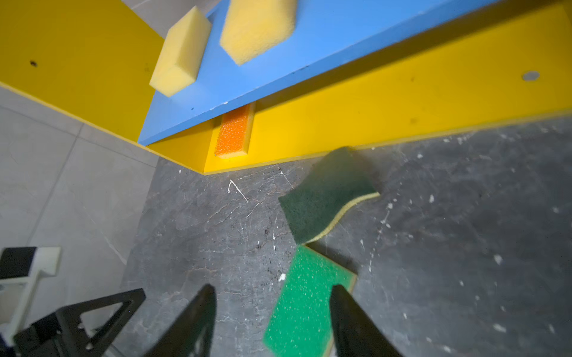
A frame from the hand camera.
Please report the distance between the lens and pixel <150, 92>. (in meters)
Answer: 0.340 m
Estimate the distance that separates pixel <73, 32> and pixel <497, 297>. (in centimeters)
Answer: 54.3 cm
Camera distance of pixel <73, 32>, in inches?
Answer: 10.2 in
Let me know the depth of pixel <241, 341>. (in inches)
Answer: 10.5 in
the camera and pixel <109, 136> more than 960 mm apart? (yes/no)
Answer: No
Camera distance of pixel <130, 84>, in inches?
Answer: 12.3 in
